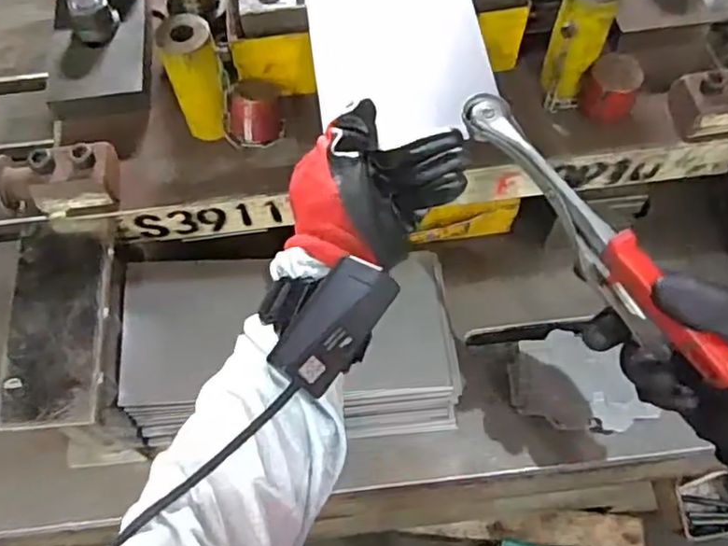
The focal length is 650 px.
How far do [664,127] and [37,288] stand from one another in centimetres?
51.2

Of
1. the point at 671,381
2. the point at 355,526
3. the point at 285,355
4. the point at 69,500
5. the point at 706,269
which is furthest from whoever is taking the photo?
the point at 355,526

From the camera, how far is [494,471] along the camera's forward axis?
54.8 cm

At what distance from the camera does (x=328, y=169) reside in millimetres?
377

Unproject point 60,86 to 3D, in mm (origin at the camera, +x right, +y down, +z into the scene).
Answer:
(-258, -158, 548)

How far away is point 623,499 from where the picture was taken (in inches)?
50.14

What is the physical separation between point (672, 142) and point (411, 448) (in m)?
0.33

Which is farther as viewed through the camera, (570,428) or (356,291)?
(570,428)

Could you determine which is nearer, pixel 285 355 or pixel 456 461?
pixel 285 355

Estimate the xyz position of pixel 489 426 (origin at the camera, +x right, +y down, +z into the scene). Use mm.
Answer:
(108, 132, 554)

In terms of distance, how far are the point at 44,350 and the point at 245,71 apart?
26.6 centimetres

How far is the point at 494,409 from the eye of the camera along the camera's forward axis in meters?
0.56

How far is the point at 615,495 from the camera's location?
1274 millimetres

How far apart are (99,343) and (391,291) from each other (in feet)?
0.84

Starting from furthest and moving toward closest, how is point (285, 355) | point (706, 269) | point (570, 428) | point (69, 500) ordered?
1. point (69, 500)
2. point (706, 269)
3. point (570, 428)
4. point (285, 355)

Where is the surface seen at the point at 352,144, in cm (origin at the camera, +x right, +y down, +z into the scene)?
(-0.7, -7.8, 39.2)

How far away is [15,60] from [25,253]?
1.439 feet

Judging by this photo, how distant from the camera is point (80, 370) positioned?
1.480ft

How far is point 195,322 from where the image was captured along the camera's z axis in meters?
0.56

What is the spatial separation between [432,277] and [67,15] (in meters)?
0.39

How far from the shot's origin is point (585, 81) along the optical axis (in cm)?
53.0

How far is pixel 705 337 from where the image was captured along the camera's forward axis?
0.33m

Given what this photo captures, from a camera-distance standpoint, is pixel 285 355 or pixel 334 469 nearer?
pixel 285 355
